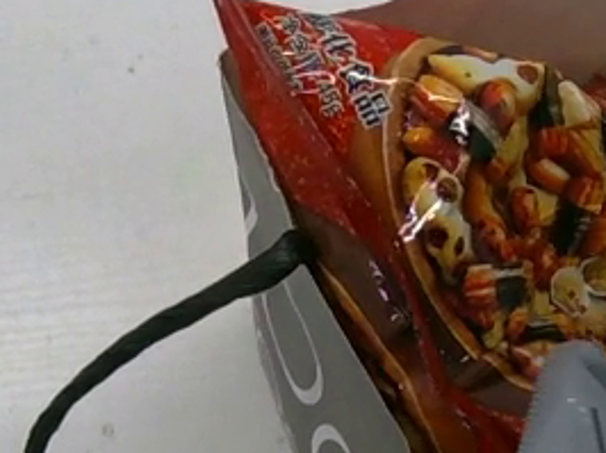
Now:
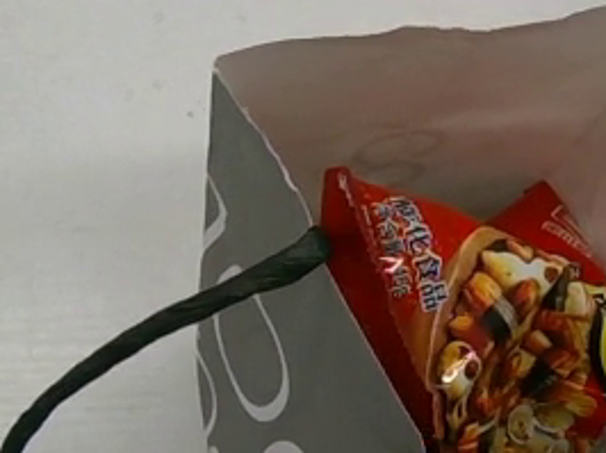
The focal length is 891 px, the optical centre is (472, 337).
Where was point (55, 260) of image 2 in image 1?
[7, 230]
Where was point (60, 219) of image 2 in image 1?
[8, 188]
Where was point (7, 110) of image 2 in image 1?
out of view
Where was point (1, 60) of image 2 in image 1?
out of view
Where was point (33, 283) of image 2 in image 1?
out of view
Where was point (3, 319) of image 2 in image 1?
out of view
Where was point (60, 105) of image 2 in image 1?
out of view
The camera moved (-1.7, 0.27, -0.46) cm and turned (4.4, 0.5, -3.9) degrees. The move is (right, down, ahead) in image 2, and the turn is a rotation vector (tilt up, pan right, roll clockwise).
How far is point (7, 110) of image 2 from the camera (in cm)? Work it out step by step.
In image 1: out of view, so can't triangulate
Depth by eye ≈ 34.8 cm
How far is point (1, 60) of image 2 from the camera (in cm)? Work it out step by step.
In image 1: out of view, so can't triangulate
Depth by eye ≈ 35.1 cm
